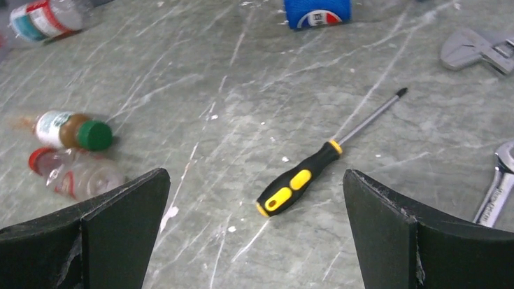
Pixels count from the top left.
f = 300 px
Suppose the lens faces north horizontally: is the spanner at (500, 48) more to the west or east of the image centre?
east
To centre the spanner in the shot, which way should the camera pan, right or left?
right
